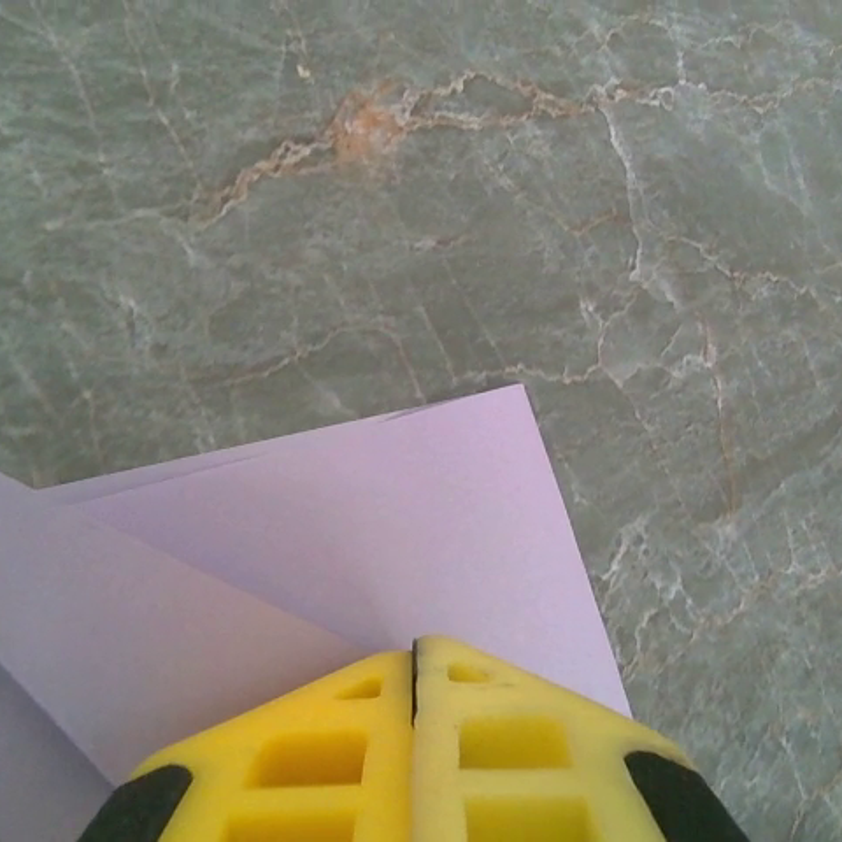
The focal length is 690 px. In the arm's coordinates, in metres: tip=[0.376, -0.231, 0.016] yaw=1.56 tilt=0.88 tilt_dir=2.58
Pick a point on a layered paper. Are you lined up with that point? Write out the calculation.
Layered paper: at (323, 546)
Going straight down, the gripper lands at: (408, 675)
Offset right in the image ≈ -0.014 m
Offset up in the image ≈ 0.017 m
Image right, in the arm's axes = (cos(yaw), sin(yaw)) = (cos(1.56), sin(1.56)) = (0.011, 1.000)
Image up, in the arm's axes = (-sin(yaw), cos(yaw)) = (-1.000, 0.011)
Move = offset right × image right + offset up × image up = -0.014 × (0.011, 1.000) + 0.017 × (-1.000, 0.011) = (-0.017, -0.014) m
Goal = tip + move = (0.376, -0.231) + (-0.017, -0.014) = (0.359, -0.245) m
Length of the move = √((-0.017)² + (-0.014)²) = 0.022 m
Lined up (within 0.02 m)? 0.022 ≥ 0.02, so no
